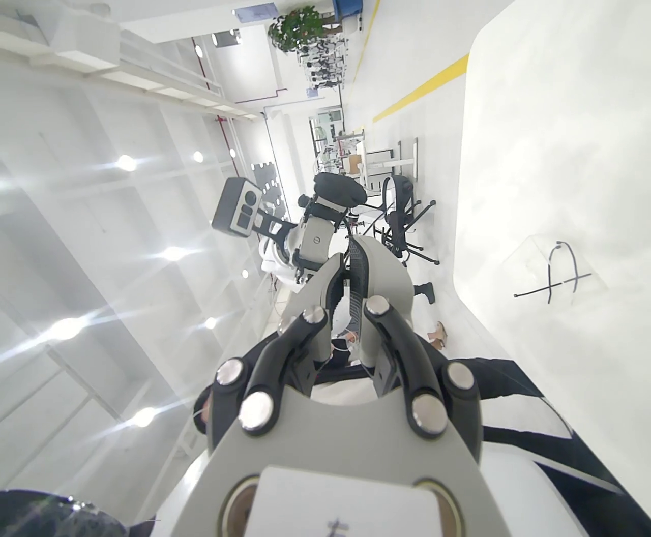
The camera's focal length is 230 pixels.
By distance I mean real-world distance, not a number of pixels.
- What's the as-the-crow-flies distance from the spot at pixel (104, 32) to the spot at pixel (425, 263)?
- 567 centimetres
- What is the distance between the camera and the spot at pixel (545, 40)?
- 29 centimetres
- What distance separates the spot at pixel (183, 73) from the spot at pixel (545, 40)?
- 689 centimetres
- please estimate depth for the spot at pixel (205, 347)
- 458 centimetres
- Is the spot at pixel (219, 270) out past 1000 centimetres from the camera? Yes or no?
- no
